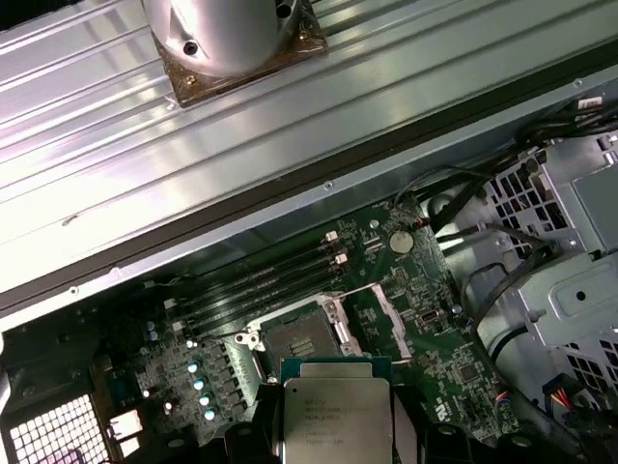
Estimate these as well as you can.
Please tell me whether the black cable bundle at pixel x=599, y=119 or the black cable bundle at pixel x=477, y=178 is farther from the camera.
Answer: black cable bundle at pixel x=477, y=178
